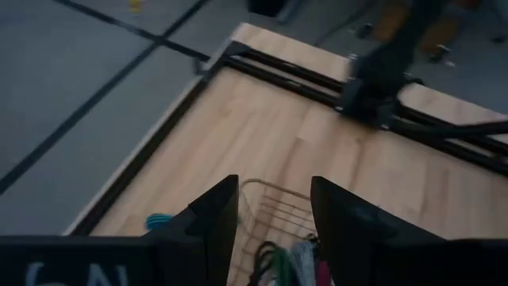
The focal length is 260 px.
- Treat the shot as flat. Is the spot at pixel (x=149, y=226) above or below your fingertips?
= below
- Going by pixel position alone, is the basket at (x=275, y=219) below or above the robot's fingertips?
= below
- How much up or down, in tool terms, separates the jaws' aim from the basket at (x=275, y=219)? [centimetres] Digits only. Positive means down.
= +23.6
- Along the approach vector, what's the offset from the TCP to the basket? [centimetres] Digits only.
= 30.3
